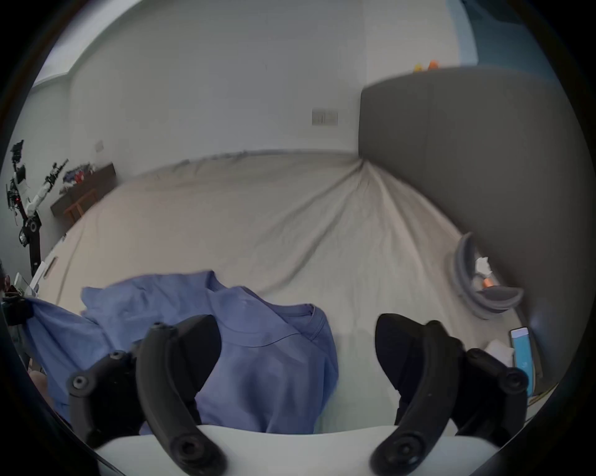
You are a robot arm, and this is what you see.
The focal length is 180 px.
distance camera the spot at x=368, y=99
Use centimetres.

78.7 cm

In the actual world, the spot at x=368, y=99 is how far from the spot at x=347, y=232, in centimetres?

99.4 cm

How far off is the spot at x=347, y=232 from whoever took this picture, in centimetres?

33.8 cm

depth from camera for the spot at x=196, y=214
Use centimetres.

41.7 cm

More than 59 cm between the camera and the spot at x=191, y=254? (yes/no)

no

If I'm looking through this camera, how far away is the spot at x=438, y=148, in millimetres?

381 mm

